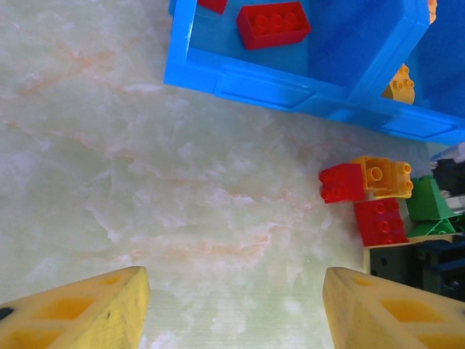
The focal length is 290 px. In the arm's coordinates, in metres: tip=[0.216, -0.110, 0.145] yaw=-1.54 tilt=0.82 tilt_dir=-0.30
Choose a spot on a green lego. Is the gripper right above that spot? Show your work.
Green lego: pixel (426, 205)
Going straight down, the gripper lands at: (178, 254)
Error right in the image ≈ 0.235 m
Error up in the image ≈ 0.048 m
Image right, in the arm's axes = (cos(yaw), sin(yaw)) = (cos(-1.54), sin(-1.54)) = (0.031, -1.000)
Image up, in the arm's axes = (-sin(yaw), cos(yaw)) = (1.000, 0.031)
Move = error right · image right + error up · image up = 0.235 · (0.031, -1.000) + 0.048 · (1.000, 0.031) = (0.055, -0.234) m
New position = tip + move = (0.216, -0.110) + (0.055, -0.234) = (0.271, -0.344) m
Length of the move = √(0.055² + (-0.234)²) = 0.240 m
Lined up (within 0.02 m)? 0.240 ≥ 0.02, so no
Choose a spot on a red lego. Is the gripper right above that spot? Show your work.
Red lego: pixel (270, 25)
Going straight down, the gripper lands at: (178, 254)
Error right in the image ≈ 0.067 m
Error up in the image ≈ 0.203 m
Image right, in the arm's axes = (cos(yaw), sin(yaw)) = (cos(-1.54), sin(-1.54)) = (0.031, -1.000)
Image up, in the arm's axes = (-sin(yaw), cos(yaw)) = (1.000, 0.031)
Move = error right · image right + error up · image up = 0.067 · (0.031, -1.000) + 0.203 · (1.000, 0.031) = (0.205, -0.061) m
New position = tip + move = (0.216, -0.110) + (0.205, -0.061) = (0.421, -0.171) m
Length of the move = √(0.205² + (-0.061)²) = 0.214 m
Lined up (within 0.02 m)? 0.214 ≥ 0.02, so no
